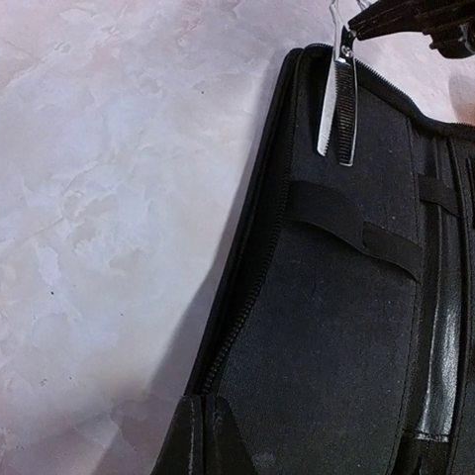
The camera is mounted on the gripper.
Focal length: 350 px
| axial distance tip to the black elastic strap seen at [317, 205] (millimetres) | 69 |
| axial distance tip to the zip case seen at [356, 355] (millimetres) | 28 |
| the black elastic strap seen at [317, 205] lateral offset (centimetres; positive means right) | +4.9 |
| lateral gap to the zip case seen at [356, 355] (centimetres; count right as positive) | +6.2 |
